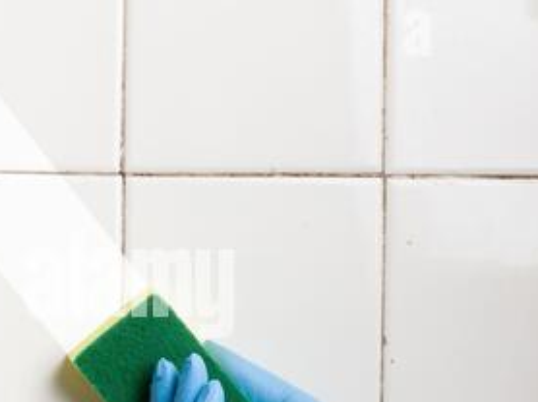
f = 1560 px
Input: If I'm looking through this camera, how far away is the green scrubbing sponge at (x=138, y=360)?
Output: 88.3 centimetres
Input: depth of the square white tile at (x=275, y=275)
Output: 90.6 centimetres
